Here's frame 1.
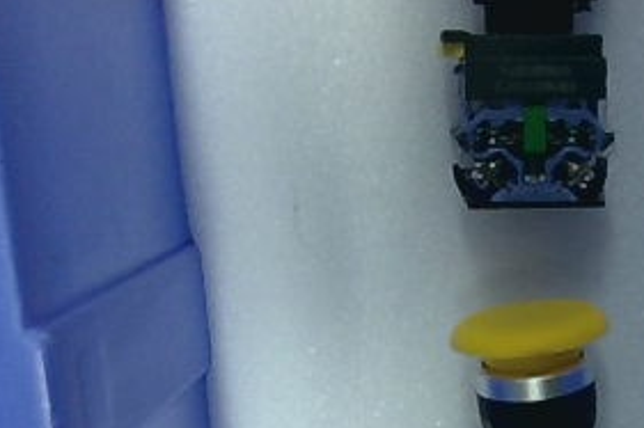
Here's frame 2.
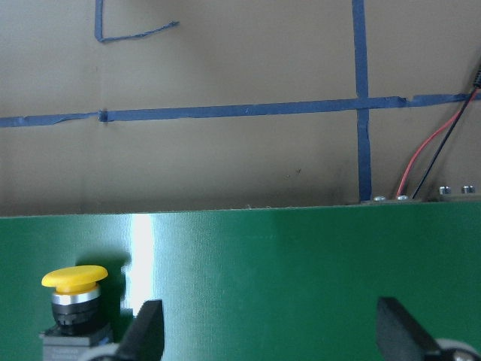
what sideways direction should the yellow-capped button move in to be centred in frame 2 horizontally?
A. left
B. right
B
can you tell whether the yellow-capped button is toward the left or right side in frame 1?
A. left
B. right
B
